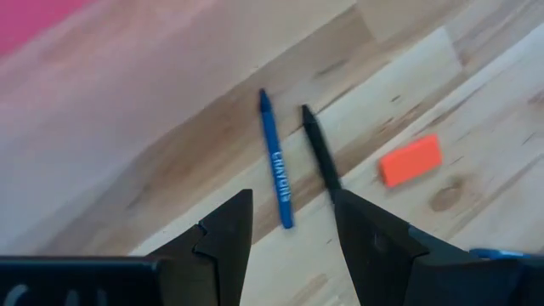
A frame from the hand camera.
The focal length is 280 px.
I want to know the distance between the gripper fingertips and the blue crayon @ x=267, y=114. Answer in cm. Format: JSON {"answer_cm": 7.4}
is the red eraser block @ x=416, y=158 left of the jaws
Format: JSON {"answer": false}
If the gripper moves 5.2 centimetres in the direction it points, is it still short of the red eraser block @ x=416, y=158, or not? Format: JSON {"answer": true}
